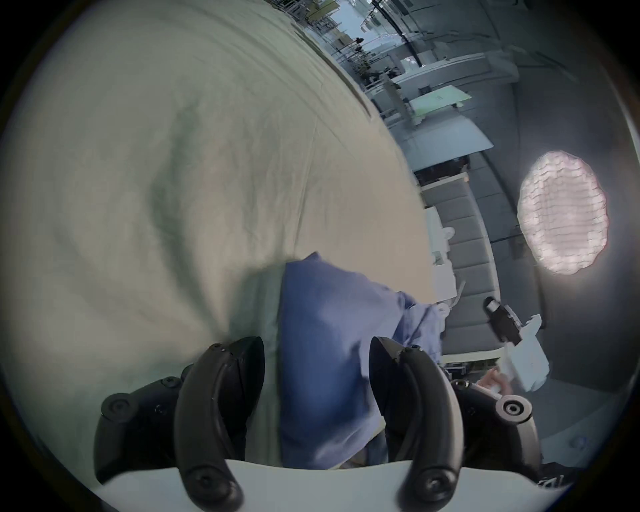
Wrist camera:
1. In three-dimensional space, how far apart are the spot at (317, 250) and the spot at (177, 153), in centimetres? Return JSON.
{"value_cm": 10.8}
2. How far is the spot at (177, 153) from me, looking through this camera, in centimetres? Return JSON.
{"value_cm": 6.6}
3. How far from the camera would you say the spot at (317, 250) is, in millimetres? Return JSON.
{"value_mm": 138}
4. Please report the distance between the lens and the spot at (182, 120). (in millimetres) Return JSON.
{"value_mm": 67}
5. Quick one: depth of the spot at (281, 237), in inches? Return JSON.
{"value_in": 4.4}
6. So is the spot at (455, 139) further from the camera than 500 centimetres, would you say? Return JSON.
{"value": false}
